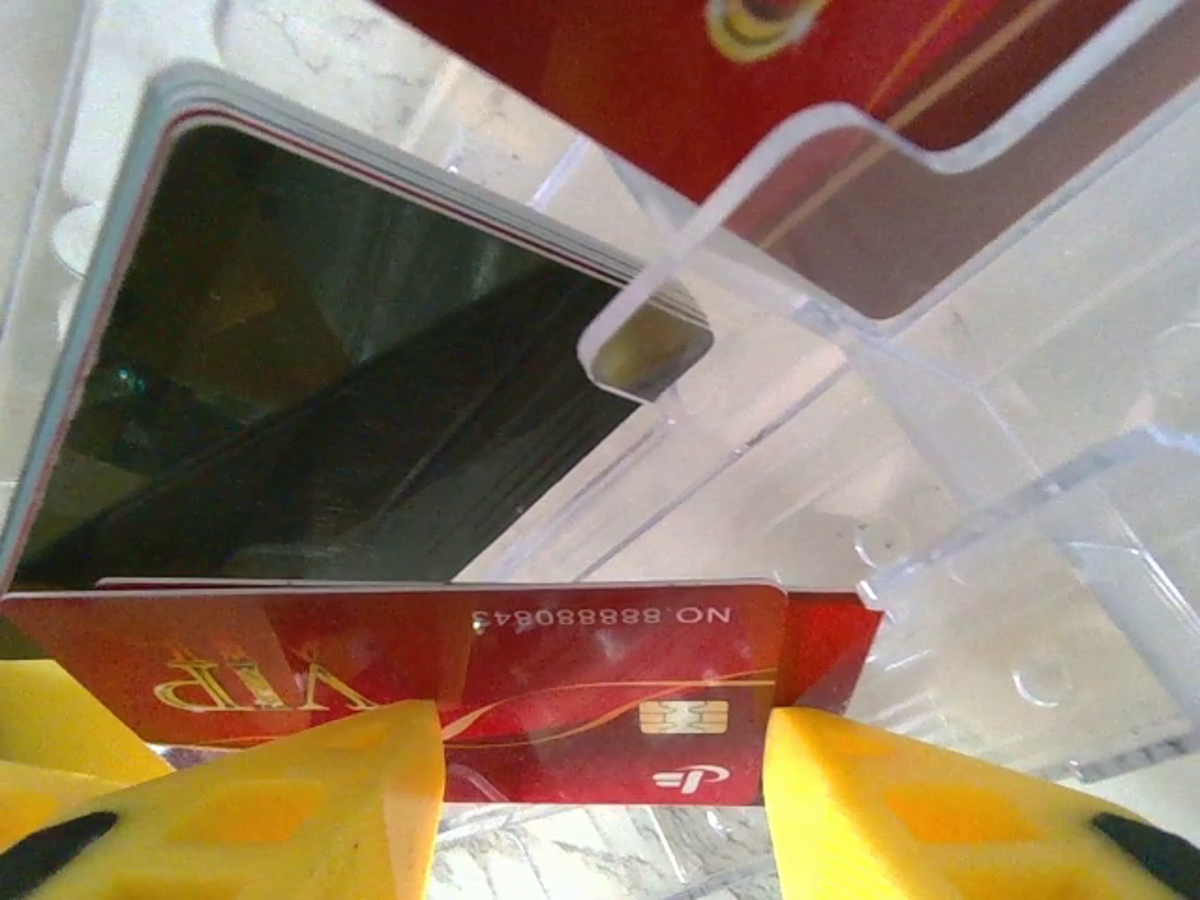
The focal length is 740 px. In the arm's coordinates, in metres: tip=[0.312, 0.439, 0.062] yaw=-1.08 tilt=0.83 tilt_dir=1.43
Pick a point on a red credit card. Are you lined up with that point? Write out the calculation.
Red credit card: at (582, 692)
Spot straight below the gripper: (604, 741)
Gap right in the picture ≈ 0.003 m
Gap up in the picture ≈ 0.008 m
Picture right, in the arm's axes = (cos(yaw), sin(yaw)) = (cos(-1.08), sin(-1.08)) = (0.471, -0.882)
Picture up, in the arm's axes = (-sin(yaw), cos(yaw)) = (0.882, 0.471)
Move = gap right · picture right + gap up · picture up = 0.003 · (0.471, -0.882) + 0.008 · (0.882, 0.471) = (0.008, 0.001) m
Goal = tip + move = (0.312, 0.439) + (0.008, 0.001) = (0.320, 0.440) m
Distance to move = √(0.008² + 0.001²) = 0.008 m
Lined up (within 0.02 m)? 0.008 < 0.02, so yes
